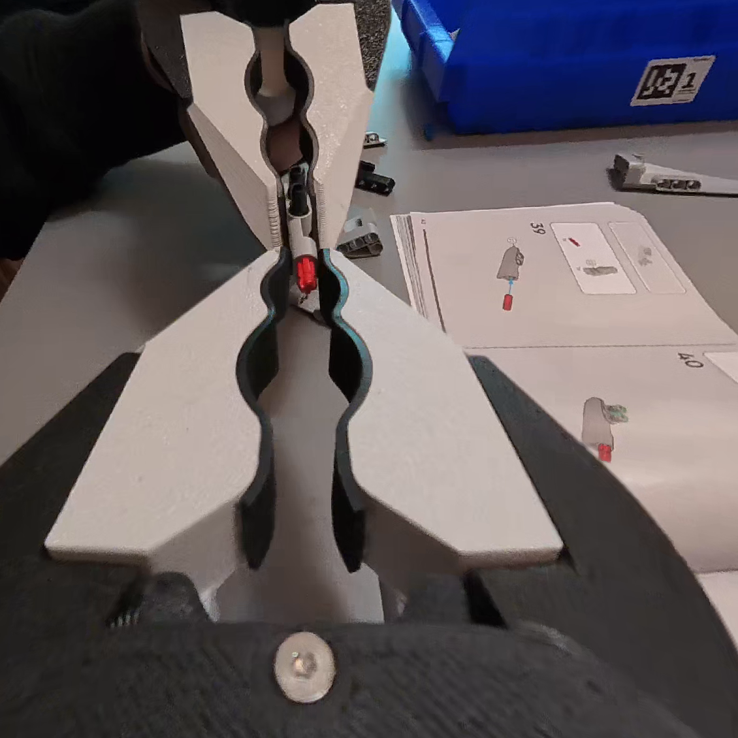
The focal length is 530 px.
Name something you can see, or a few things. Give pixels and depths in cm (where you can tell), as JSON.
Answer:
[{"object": "red pin", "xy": [305, 272]}, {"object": "open instruction booklet", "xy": [627, 352], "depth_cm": 23.0}, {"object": "grey wedge panel", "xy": [688, 182], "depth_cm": 30.8}]

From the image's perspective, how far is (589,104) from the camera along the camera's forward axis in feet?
1.113

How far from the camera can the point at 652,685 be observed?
0.061m

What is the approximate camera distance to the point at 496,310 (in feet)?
0.810

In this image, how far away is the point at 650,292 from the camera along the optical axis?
0.260 m

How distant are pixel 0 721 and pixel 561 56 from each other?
370 mm

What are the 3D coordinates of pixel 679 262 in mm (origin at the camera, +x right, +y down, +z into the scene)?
(149, -57, 275)

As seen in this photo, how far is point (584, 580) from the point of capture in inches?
2.69

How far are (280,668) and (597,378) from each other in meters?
0.190

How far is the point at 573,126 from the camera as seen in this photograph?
1.159 feet

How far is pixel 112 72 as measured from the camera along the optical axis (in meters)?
0.242

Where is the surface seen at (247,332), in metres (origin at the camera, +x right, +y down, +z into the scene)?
(-0.024, -0.008, 0.097)

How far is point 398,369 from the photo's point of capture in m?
0.093
